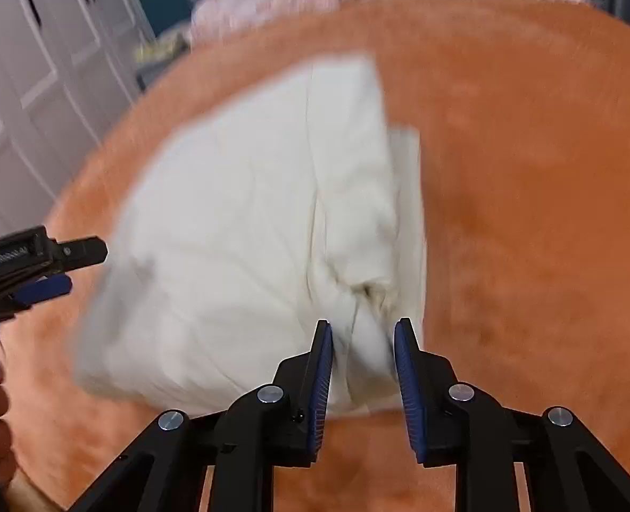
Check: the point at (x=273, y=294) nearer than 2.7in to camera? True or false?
False.
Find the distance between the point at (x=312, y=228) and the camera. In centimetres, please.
Roughly 16.1cm.
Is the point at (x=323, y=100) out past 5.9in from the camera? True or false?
True.
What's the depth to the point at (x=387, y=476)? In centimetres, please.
Roughly 16.3cm.
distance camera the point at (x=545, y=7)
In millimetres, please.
Roughly 655mm.
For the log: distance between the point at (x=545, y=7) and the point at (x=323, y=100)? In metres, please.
Roughly 1.140m.
